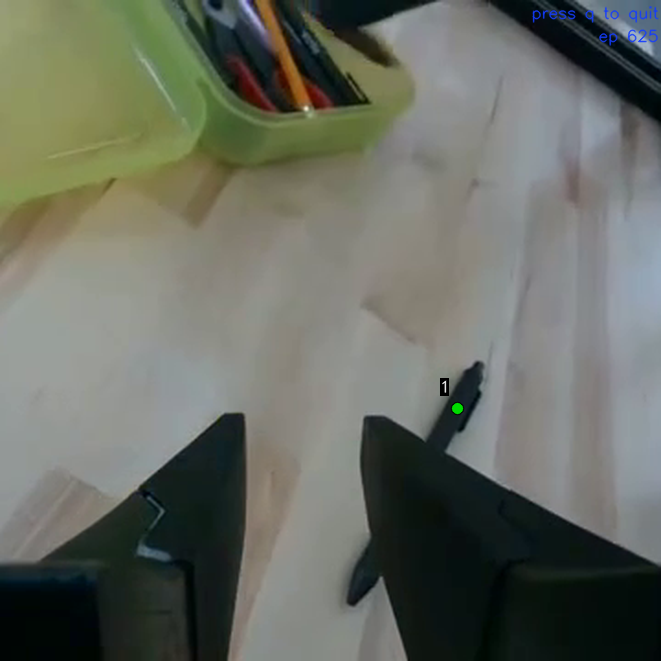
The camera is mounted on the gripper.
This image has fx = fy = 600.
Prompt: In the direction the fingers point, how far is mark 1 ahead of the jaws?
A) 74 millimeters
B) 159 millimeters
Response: B)

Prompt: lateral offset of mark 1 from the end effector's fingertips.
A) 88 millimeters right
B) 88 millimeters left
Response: A)

